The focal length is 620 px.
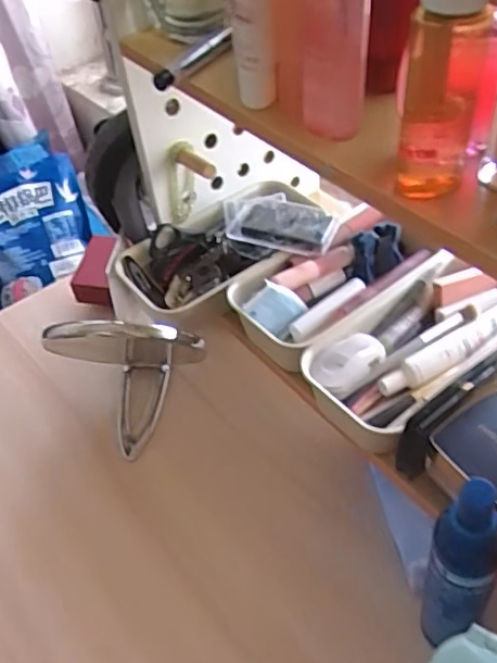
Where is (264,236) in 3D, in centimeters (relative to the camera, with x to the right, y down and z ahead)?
(1.5, -8.9, 58.1)

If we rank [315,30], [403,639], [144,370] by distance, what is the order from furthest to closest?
[144,370]
[403,639]
[315,30]

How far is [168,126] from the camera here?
0.56 meters

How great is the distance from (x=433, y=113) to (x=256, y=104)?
12.2 cm

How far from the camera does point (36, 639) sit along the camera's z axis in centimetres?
51.4

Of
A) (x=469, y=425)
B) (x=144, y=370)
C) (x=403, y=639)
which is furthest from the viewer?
(x=144, y=370)

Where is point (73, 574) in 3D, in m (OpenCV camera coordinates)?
(-0.155, 0.214, 0.553)

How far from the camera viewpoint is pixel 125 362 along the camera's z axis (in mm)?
650

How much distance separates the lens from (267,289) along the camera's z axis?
0.52m

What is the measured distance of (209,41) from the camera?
434 millimetres

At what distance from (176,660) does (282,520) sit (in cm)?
14.2

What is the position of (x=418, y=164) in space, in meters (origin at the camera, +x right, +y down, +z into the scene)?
(0.085, -0.083, 0.310)

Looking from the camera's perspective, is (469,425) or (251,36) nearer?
(251,36)

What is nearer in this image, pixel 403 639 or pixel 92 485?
pixel 403 639

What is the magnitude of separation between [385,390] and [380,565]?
147 millimetres

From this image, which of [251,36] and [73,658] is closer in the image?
[251,36]

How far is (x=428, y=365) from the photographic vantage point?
486 millimetres

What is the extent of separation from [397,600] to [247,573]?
12.9 cm

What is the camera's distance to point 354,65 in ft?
1.07

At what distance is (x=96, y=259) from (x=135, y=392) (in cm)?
18.2

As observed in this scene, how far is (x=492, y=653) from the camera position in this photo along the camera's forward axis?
1.004ft

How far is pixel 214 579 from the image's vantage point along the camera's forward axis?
1.788ft

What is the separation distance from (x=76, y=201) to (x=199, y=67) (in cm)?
50.0
